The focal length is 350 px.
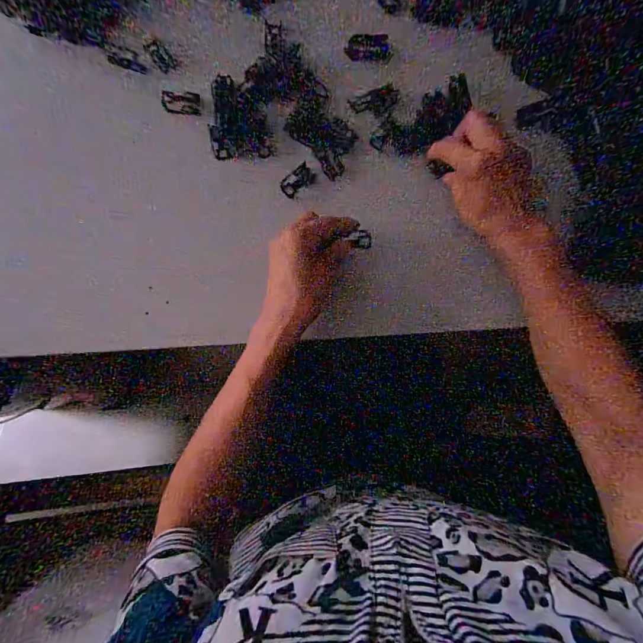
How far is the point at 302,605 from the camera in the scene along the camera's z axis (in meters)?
0.209

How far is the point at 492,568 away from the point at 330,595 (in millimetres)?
104

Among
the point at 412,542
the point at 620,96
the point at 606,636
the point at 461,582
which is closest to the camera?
the point at 606,636

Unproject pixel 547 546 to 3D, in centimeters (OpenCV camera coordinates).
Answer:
(16.2, 16.1, 24.8)

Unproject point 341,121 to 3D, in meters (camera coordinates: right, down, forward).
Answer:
(0.024, -0.231, 0.400)

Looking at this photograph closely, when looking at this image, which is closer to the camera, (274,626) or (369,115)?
(274,626)

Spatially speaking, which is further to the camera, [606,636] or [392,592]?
[392,592]

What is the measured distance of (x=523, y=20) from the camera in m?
0.354

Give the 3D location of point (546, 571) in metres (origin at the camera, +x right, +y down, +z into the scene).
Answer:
(0.137, 0.152, 0.210)

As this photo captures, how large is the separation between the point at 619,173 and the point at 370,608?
16.29 inches

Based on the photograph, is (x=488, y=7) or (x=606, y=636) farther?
(x=488, y=7)

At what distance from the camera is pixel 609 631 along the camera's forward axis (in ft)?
0.589

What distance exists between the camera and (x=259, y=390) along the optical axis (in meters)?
0.311

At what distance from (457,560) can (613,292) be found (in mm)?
268

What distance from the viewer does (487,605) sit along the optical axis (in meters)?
0.205

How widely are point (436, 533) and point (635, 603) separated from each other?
111 mm

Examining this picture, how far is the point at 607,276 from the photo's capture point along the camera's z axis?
320 mm

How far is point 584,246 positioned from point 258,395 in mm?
341

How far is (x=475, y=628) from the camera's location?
19.1cm

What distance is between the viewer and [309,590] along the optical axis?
0.709 feet

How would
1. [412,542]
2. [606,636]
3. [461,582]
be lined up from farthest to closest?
[412,542], [461,582], [606,636]

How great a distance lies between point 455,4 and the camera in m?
0.381

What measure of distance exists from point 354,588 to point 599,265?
1.124 ft
